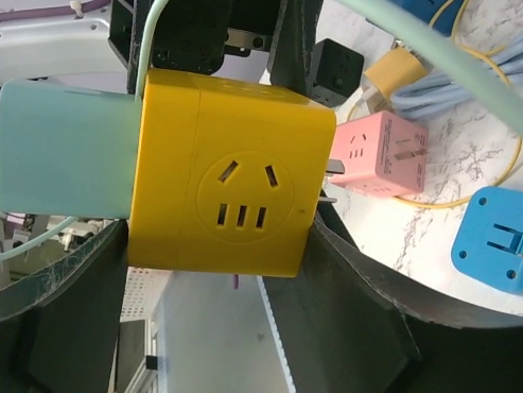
Q1. If the teal plug slid a bit rightward in the camera's view, would the room between it and the gripper become smaller or larger?
Options: smaller | larger
A1. smaller

Q2. Pushing the yellow cube socket over toward the teal plug: left or right, camera view?
Options: right | left
A2. left

